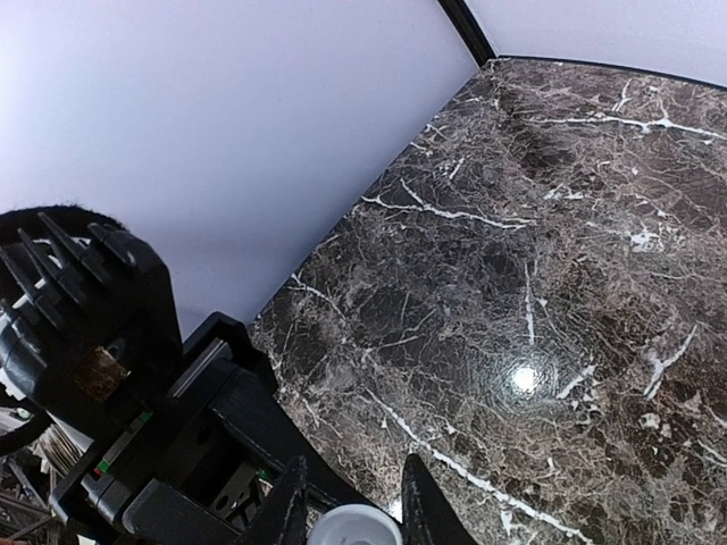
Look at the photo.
In the actual world, the spot at pixel (551, 178) is how far from the spot at pixel (375, 428) (centimetres)?
Answer: 32.3 cm
Can you see whether the spot at pixel (57, 178) or the spot at pixel (381, 137) is farther from the camera?
Answer: the spot at pixel (381, 137)
How far off is the spot at pixel (436, 70) from whoever took this picture (centimetres)?
Answer: 60.4 cm
The spot at pixel (375, 428) — depth (centimetres)?
Answer: 36.1 cm
how far apart the spot at pixel (57, 178) and the spot at pixel (381, 137)
Measure in centimetres.
Answer: 49.6 cm
Can you see whether the spot at pixel (602, 26) or the spot at pixel (414, 148) is farther from the camera?
Answer: the spot at pixel (414, 148)
Give me the depth of the spot at pixel (551, 178). Measure in centimetres.
Answer: 38.1 cm
Give the 3D distance separating the spot at pixel (602, 26) and the spot at pixel (414, 148). Measure in centimetres.
Answer: 34.5 cm
